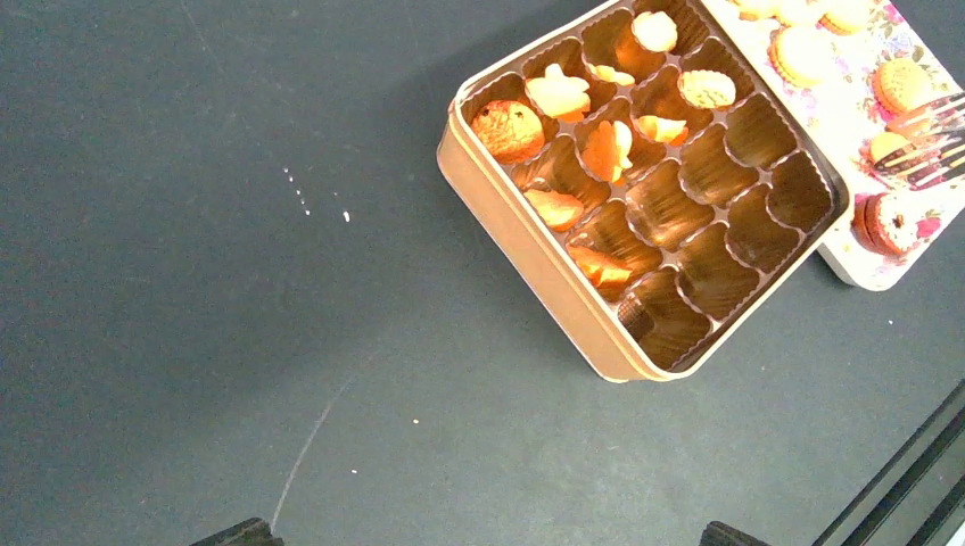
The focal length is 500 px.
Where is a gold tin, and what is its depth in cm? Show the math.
Pixel: (725, 207)
Endpoints: (533, 42), (749, 314)
Apparent size = sqrt((749 - 533)^2 + (314 - 42)^2) = 347 px
True size ≈ 17.9 cm
Depth = focal length * true size / apparent size = 500 * 17.9 / 347 = 25.8 cm
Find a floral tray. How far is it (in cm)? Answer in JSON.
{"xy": [839, 113], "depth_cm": 37.4}
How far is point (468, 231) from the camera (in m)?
0.29
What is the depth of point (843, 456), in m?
0.31
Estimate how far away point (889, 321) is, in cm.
34.5
